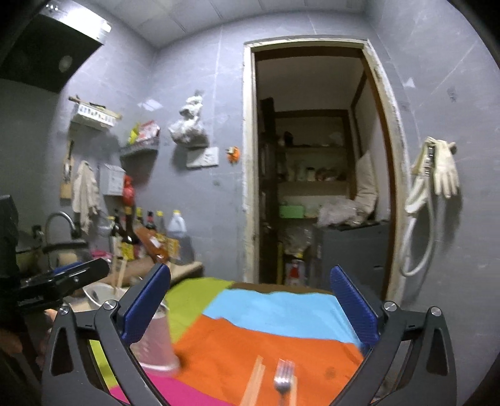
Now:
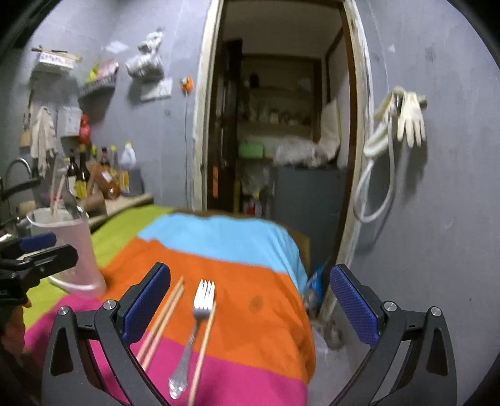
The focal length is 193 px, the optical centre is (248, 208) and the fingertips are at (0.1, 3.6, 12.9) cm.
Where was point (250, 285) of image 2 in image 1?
[322, 358]
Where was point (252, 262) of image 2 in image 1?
[320, 337]
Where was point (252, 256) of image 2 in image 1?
[319, 331]
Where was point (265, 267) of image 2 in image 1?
[333, 340]
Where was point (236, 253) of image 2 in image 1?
[305, 329]
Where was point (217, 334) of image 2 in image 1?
[302, 403]
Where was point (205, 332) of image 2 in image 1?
[289, 403]
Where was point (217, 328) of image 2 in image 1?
[301, 399]
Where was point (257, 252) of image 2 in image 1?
[323, 327]
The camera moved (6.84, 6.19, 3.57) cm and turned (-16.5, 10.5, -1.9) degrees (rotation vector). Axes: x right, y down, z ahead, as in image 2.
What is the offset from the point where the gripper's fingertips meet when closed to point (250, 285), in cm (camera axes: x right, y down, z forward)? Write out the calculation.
Same point in image 1: (322, 358)
Lens distortion: too large to triangulate
Depth by eye ≈ 29.3 cm
Right of the camera ≈ 0.4 cm
Down from the camera ≈ 12.3 cm
Offset = (right, down, depth) - fingertips = (0.4, 12.3, 29.3) - (0.1, 3.6, 12.9) = (0.3, 8.7, 16.4) cm
Is that point where the fingertips would close? no
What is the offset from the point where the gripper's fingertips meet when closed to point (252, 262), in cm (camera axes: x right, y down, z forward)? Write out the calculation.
Same point in image 1: (320, 337)
Lens distortion: too large to triangulate
Depth by eye ≈ 34.7 cm
Right of the camera ≈ 0.7 cm
Down from the camera ≈ 10.0 cm
Offset = (right, down, depth) - fingertips = (0.7, 10.0, 34.7) - (0.1, 3.6, 12.9) = (0.6, 6.4, 21.8) cm
Is that point where the fingertips would close? no
